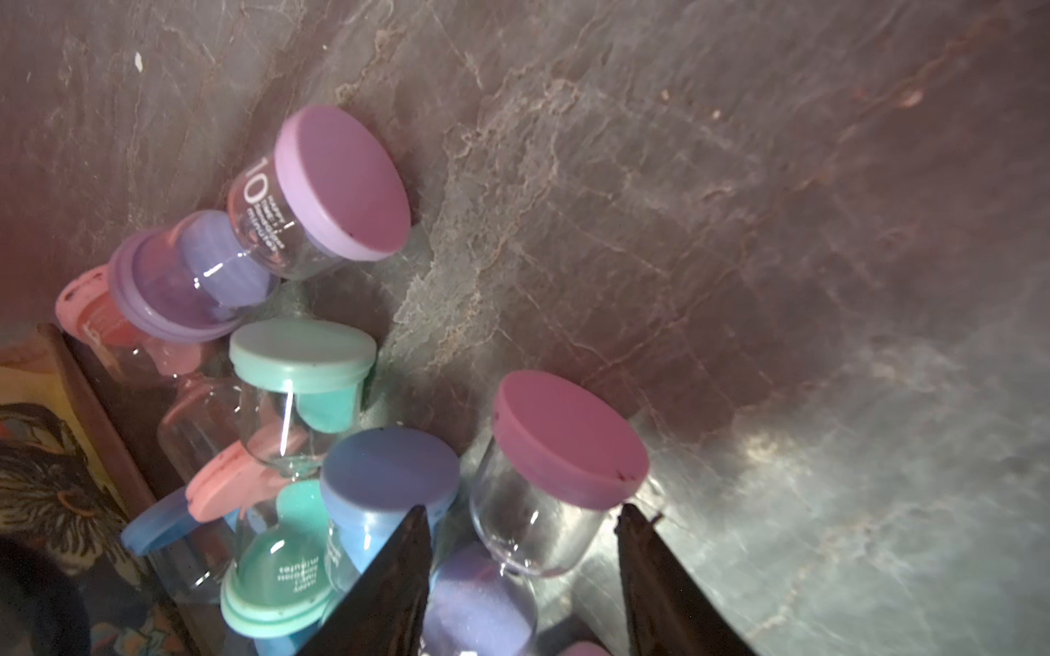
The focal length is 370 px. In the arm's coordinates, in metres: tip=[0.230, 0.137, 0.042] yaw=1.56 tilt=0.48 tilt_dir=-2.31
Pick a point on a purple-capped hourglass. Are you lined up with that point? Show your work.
Purple-capped hourglass: pixel (482, 608)
Spot straight below the gripper: (558, 463)
Error right in the image ≈ -0.014 m
Error up in the image ≈ -0.030 m
Image right, in the arm's axes = (cos(yaw), sin(yaw)) = (cos(1.56), sin(1.56)) = (0.011, 1.000)
Image up, in the arm's axes = (-sin(yaw), cos(yaw)) = (-1.000, 0.011)
Move = error right × image right + error up × image up = -0.014 × (0.011, 1.000) + (-0.030) × (-1.000, 0.011) = (0.030, -0.014) m
Target = tip + move = (0.230, 0.137) + (0.030, -0.014) = (0.260, 0.123) m
Distance to move = √(0.030² + (-0.014)²) = 0.033 m
Lined up (within 0.02 m)? 0.033 ≥ 0.02, so no
